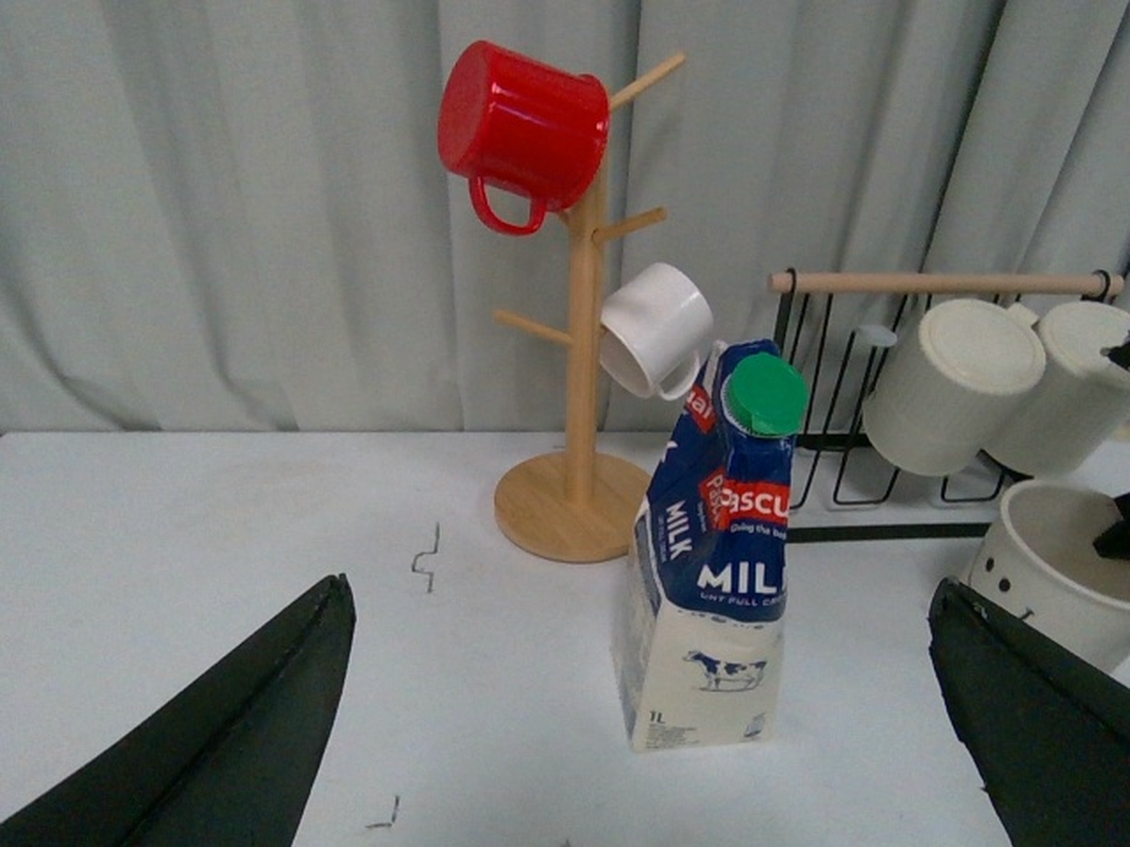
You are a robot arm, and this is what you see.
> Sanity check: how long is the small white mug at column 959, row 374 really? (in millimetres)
126mm
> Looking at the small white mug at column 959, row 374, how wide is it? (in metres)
0.079m
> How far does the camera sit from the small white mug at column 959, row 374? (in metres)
0.416m
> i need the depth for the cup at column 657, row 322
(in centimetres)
46.2cm
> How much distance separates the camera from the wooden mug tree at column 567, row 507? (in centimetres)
52.2cm
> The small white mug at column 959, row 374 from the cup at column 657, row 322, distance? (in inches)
7.2in
